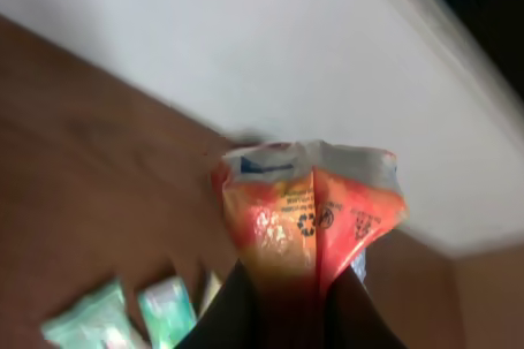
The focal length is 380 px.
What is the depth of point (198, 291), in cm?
50.5
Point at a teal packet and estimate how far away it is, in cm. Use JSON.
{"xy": [164, 302], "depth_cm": 43.2}
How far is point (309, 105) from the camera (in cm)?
57.5
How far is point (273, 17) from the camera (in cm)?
44.1
